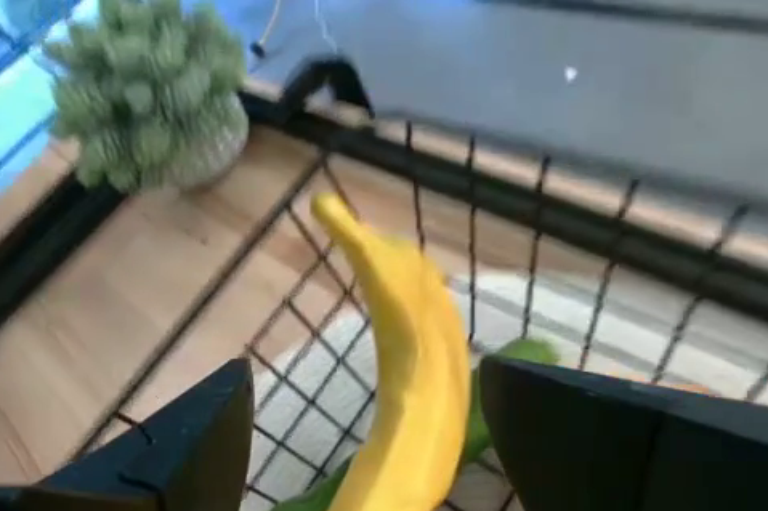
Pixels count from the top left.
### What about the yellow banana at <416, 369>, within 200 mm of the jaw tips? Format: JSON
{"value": true}

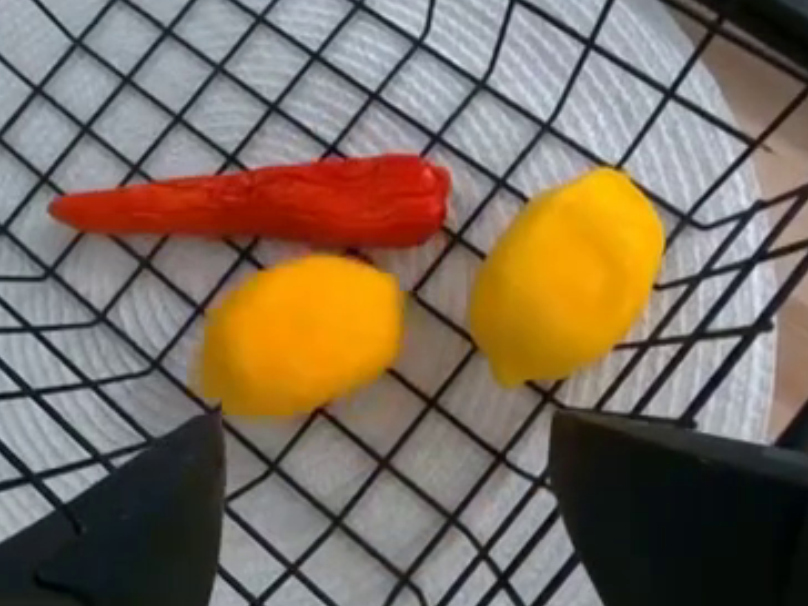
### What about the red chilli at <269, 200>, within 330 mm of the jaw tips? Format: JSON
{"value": true}

